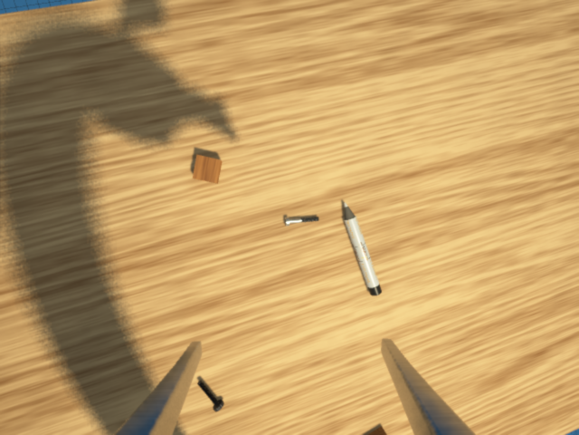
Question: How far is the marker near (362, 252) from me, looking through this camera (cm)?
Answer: Looks like 38.4 centimeters.

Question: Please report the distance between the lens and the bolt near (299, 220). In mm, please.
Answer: Roughly 372 millimeters.

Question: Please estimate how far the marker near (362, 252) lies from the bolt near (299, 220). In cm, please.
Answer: Around 9.3 centimeters, point to point.

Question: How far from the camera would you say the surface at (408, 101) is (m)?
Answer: 0.393 meters, roughly.

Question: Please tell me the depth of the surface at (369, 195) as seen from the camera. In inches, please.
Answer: Roughly 15.6 inches from the viewpoint.

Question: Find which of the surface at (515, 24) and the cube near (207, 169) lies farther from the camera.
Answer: The surface at (515, 24) is the farther one.

